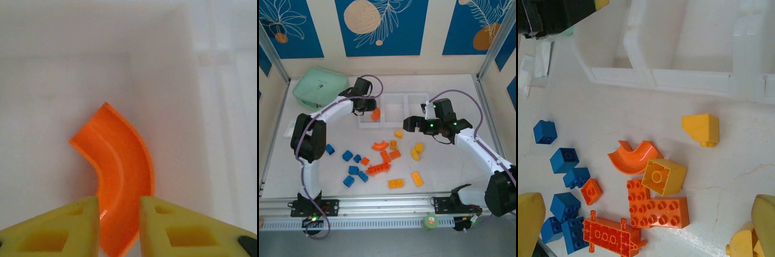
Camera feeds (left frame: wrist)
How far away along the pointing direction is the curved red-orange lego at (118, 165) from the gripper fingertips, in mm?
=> roughly 50 mm
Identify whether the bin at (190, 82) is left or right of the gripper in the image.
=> right
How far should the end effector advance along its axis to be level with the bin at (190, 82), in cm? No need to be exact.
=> roughly 4 cm
